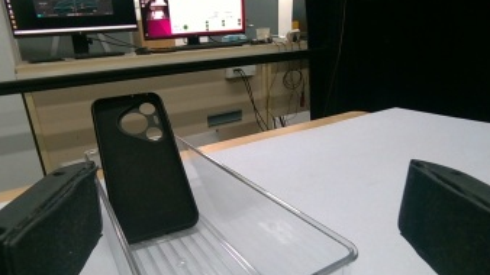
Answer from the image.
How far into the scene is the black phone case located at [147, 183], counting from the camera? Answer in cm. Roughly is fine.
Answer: 31cm.
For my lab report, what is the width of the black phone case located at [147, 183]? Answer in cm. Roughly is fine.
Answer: 8cm.
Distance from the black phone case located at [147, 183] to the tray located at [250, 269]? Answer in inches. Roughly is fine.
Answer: 5in.
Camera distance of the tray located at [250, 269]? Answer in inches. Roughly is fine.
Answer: 10in.
